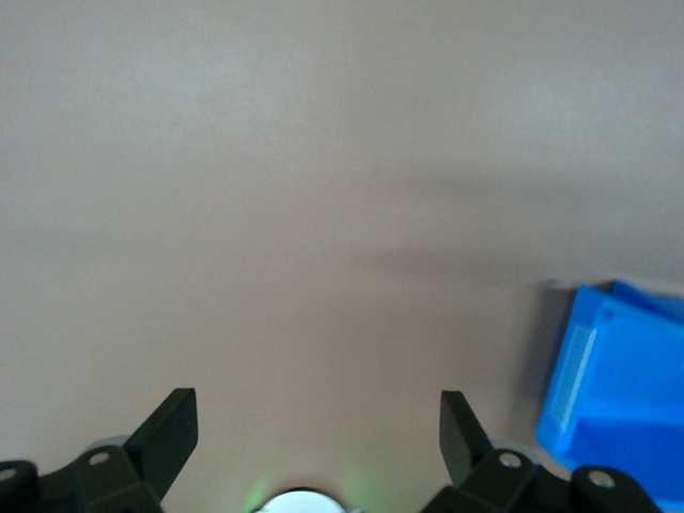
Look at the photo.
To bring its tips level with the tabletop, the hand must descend 14.9 inches.
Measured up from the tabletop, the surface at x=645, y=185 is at 0.0 inches.
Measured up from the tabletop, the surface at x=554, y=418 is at 1.4 inches.
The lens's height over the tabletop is 20.4 inches.
